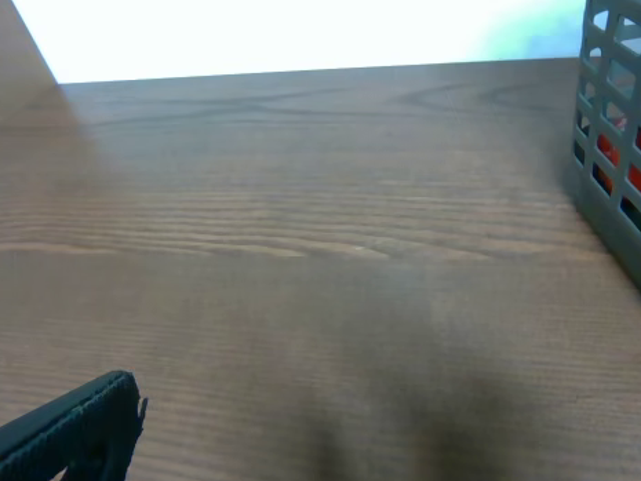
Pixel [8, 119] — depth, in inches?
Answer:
24.4
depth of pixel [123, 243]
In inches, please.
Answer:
15.2
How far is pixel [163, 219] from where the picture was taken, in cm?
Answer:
40.1
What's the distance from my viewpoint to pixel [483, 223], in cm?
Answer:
33.5
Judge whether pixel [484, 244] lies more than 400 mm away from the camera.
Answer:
No
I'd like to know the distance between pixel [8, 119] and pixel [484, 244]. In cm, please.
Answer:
62.9
